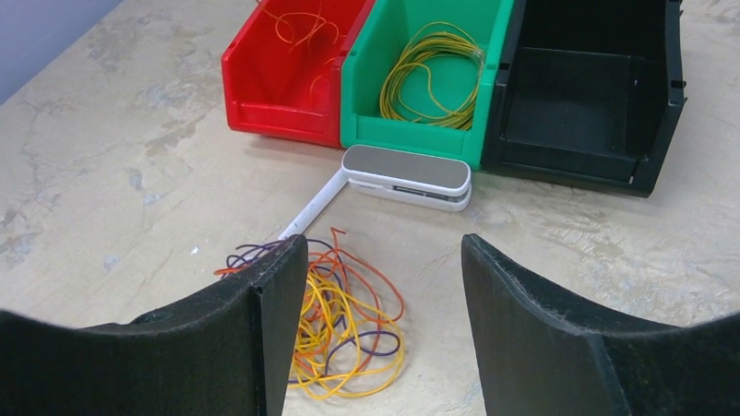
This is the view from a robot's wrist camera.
how far forward along the tool axis is the black bin at pixel (588, 98) relative to the finger tips
I need it in mm. Leave out the unit.

219

How far off are the gripper fingertips from the white stick at pixel (327, 195), in mm? Leave out the unit.

208

Align with the black bin at pixel (588, 98): left or right?

right

